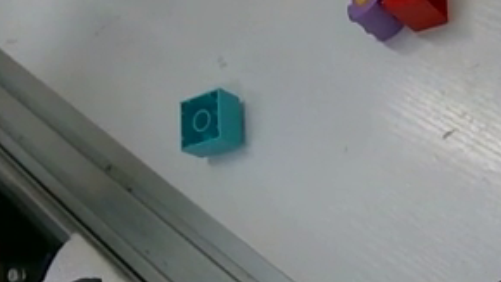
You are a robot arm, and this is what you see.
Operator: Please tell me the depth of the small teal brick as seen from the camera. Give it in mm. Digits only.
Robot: 398
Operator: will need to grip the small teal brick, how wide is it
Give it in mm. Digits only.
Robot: 37
